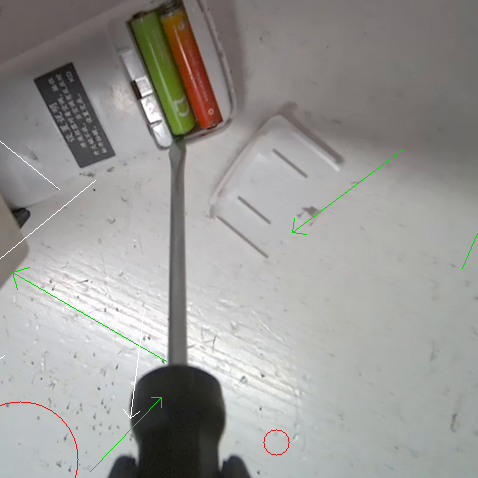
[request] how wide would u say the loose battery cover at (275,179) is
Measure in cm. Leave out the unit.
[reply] 4.0
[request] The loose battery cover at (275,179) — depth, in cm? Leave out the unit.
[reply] 17.6
